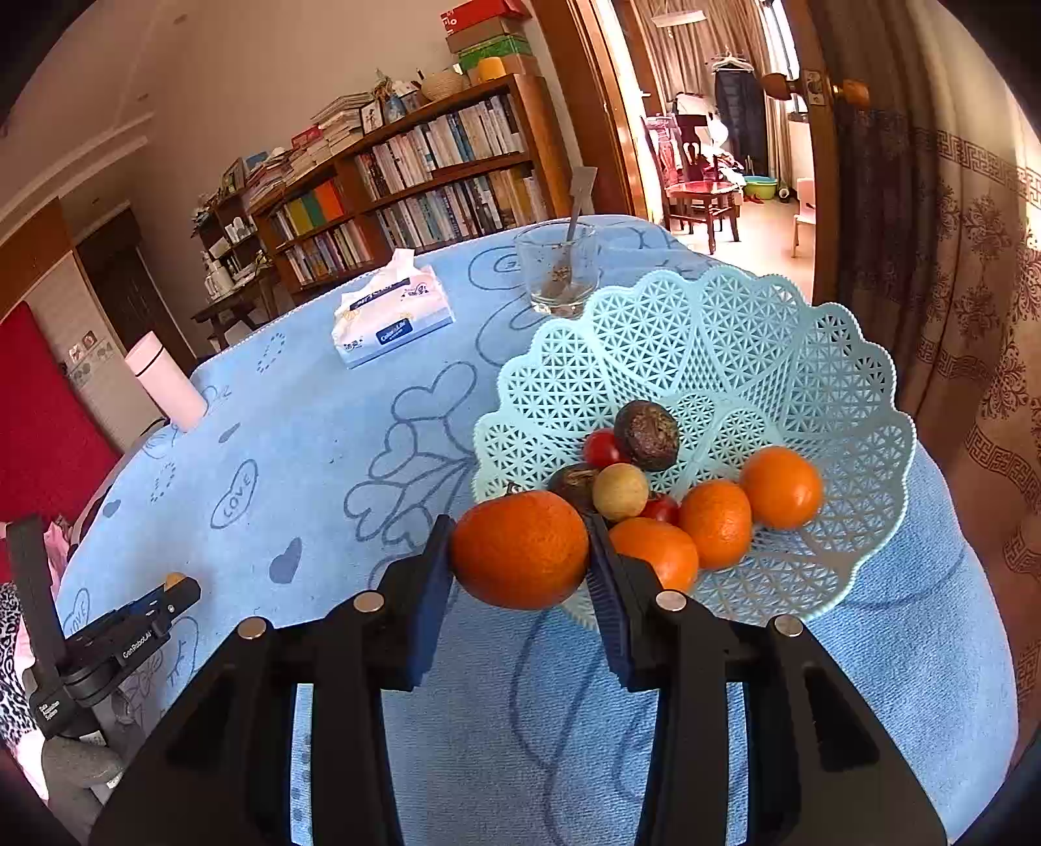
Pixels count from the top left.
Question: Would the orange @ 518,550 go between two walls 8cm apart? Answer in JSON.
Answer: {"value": true}

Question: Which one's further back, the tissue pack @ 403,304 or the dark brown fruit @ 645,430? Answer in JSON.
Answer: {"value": "tissue pack"}

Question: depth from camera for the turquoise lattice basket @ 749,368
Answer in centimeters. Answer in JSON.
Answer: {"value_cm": 21.2}

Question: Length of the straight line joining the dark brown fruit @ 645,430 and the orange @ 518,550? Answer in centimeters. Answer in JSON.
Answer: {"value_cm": 11.3}

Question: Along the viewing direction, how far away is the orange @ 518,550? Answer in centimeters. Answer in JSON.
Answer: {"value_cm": 9.8}

